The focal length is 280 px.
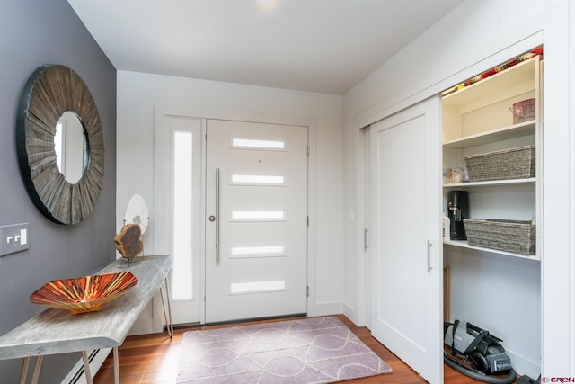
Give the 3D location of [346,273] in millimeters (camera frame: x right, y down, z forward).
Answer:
(674, 936, 3166)

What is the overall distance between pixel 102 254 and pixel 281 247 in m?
1.67

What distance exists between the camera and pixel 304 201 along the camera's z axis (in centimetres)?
314

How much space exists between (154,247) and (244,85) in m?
1.92

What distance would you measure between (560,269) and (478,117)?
5.64 ft

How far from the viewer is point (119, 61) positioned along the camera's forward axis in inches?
98.7

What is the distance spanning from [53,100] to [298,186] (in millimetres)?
2186

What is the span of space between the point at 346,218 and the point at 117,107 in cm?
262

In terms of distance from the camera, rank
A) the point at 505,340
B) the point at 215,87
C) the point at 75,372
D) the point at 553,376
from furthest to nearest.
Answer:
1. the point at 215,87
2. the point at 505,340
3. the point at 75,372
4. the point at 553,376

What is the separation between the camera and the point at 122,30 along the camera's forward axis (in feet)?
6.70

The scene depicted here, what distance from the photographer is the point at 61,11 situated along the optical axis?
5.52ft

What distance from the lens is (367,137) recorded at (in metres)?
2.87

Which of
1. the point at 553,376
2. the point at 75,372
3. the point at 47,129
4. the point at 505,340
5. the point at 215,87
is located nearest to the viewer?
the point at 553,376

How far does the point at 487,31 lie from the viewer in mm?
1570

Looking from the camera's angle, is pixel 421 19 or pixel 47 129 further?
pixel 421 19

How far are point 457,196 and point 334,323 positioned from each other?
1732mm

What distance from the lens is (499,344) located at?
2.10 metres

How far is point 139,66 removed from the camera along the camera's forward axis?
262 cm

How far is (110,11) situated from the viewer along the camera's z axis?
6.01 feet

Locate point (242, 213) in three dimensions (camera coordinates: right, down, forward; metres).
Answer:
(-0.49, 0.23, 2.97)

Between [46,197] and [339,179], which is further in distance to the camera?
[339,179]

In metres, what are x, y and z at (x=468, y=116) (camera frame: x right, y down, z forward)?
(1.71, -0.71, 2.61)

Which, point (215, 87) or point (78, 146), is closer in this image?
point (78, 146)
